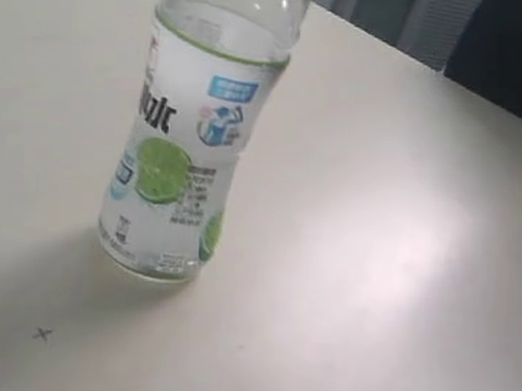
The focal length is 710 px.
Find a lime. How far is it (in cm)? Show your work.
Position in the image: (165, 163)
Edge pixels: (162, 204), (165, 140)
Size in pixels = √((165 − 162)² + (204 − 140)²) = 64 px
True size ≈ 3.3 cm
Distance from the camera = focal length × true size ÷ size in pixels = 710 × 3.3 ÷ 64 = 36.6 cm
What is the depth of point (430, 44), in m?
1.162
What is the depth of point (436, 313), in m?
0.489
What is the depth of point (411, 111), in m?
0.805
